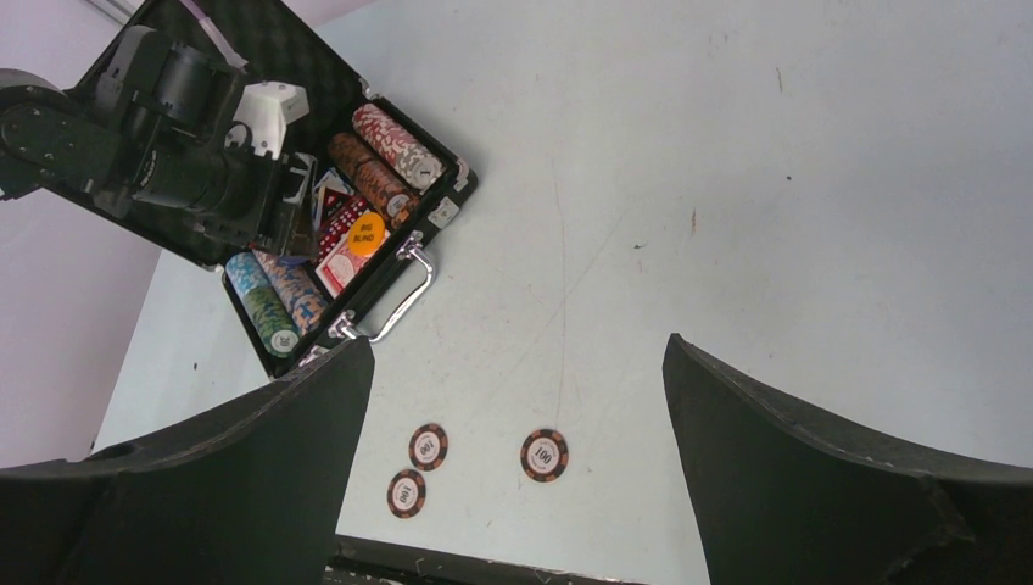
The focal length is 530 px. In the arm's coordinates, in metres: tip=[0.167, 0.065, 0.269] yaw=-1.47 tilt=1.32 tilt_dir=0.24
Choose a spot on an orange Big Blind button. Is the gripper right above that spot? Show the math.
Orange Big Blind button: pixel (367, 230)
Where the gripper would land: (691, 446)
Gap right in the picture ≈ -0.297 m
Gap up in the picture ≈ 0.231 m
Picture right, in the arm's axes = (cos(yaw), sin(yaw)) = (cos(-1.47), sin(-1.47)) = (0.101, -0.995)
Picture up, in the arm's axes = (-sin(yaw), cos(yaw)) = (0.995, 0.101)
Move = gap right * picture right + gap up * picture up = -0.297 * (0.101, -0.995) + 0.231 * (0.995, 0.101) = (0.200, 0.319) m
Goal = tip + move = (0.167, 0.065) + (0.200, 0.319) = (0.367, 0.384) m
Length of the move = sqrt(0.200^2 + 0.319^2) = 0.377 m
Lined up (within 0.02 m)? 0.377 >= 0.02, so no
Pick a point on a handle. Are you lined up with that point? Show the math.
Handle: pixel (411, 252)
Where the gripper would land: (691, 446)
Gap right in the picture ≈ -0.238 m
Gap up in the picture ≈ 0.193 m
Picture right, in the arm's axes = (cos(yaw), sin(yaw)) = (cos(-1.47), sin(-1.47)) = (0.101, -0.995)
Picture up, in the arm's axes = (-sin(yaw), cos(yaw)) = (0.995, 0.101)
Move = gap right * picture right + gap up * picture up = -0.238 * (0.101, -0.995) + 0.193 * (0.995, 0.101) = (0.168, 0.256) m
Goal = tip + move = (0.167, 0.065) + (0.168, 0.256) = (0.335, 0.321) m
Length of the move = sqrt(0.168^2 + 0.256^2) = 0.306 m
Lined up (within 0.02 m)? 0.306 >= 0.02, so no
